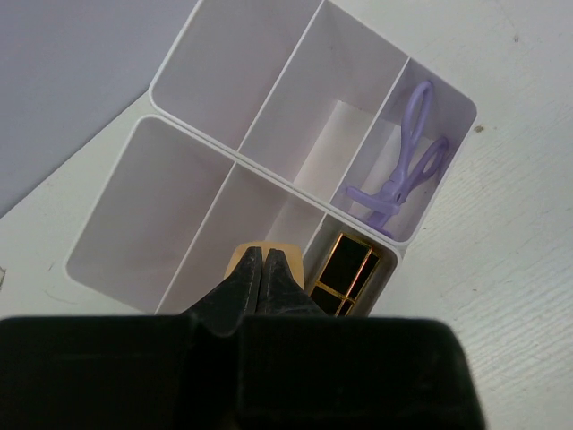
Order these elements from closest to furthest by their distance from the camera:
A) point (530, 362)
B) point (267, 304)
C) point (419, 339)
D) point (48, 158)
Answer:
point (419, 339) < point (267, 304) < point (530, 362) < point (48, 158)

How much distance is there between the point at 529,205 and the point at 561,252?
0.122 feet

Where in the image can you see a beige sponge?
(287, 251)

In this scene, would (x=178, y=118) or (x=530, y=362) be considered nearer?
(x=178, y=118)

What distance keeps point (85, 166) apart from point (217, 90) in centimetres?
20.7

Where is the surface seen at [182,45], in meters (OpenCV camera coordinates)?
(-0.049, -0.086, 0.174)

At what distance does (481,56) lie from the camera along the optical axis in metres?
0.265

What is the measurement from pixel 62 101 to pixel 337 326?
344 millimetres

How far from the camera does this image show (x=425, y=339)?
0.033 metres

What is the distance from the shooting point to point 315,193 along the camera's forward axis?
0.283 meters

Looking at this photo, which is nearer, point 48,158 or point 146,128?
point 146,128

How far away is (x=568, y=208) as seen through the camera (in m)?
0.241

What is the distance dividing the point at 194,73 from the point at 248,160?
5.8 cm

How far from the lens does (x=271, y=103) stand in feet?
0.606

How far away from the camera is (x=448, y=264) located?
0.256m

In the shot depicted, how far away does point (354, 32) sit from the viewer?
0.194 meters

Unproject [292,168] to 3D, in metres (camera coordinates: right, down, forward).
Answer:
(0.009, -0.037, 0.267)

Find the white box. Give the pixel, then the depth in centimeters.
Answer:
[235,161], 18.1 centimeters

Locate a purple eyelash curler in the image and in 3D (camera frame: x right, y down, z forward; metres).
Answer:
(403, 171), at (0.076, -0.029, 0.215)

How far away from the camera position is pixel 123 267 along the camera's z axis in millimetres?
204
